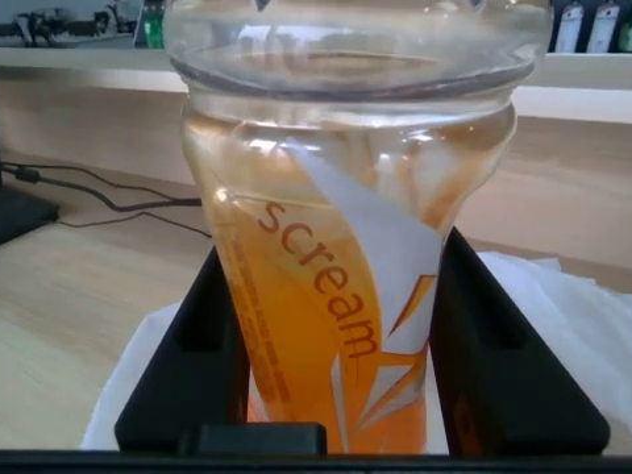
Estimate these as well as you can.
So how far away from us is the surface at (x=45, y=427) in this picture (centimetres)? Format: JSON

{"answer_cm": 23.7}

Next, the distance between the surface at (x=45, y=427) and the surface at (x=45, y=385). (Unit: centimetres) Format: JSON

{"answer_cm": 3.3}

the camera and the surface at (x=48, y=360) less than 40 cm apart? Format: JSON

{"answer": true}

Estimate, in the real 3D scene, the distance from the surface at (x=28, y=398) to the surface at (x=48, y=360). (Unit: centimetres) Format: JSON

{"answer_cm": 3.1}

